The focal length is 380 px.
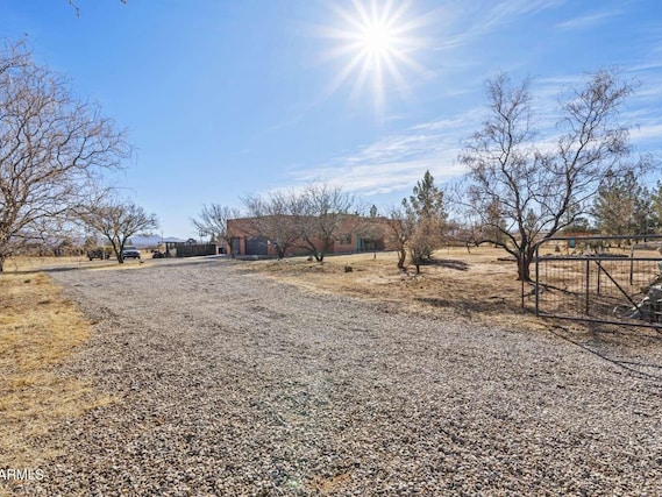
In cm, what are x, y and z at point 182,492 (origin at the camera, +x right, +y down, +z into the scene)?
(-94, 154, 241)

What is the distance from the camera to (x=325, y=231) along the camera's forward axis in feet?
88.4

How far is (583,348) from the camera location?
17.8 ft

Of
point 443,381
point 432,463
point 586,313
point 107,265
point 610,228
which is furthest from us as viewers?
point 107,265

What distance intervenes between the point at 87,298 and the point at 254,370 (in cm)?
976

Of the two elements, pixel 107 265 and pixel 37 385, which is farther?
pixel 107 265

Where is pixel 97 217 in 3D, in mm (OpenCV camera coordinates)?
(-3873, -518, 6356)

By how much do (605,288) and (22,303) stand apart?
662 inches

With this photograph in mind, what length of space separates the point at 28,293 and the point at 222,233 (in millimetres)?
29127

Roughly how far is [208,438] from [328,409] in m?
1.07

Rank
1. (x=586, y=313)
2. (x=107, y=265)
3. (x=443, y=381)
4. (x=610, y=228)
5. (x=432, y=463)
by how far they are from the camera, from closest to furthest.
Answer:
(x=432, y=463), (x=443, y=381), (x=586, y=313), (x=610, y=228), (x=107, y=265)

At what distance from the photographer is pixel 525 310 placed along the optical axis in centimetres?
825

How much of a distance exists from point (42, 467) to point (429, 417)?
300cm

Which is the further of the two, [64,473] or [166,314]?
[166,314]

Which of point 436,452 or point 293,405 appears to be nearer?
point 436,452

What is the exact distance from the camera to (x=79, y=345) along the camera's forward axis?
634cm

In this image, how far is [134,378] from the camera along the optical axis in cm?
460

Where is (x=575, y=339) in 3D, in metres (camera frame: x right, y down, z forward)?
(3.81, 1.41, 5.93)

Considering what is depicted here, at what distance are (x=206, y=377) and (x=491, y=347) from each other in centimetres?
393

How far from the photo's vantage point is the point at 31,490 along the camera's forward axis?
2.50m

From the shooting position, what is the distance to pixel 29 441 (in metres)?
3.15

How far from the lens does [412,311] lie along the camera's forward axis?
8514 mm

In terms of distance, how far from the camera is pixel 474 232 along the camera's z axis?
1277 cm
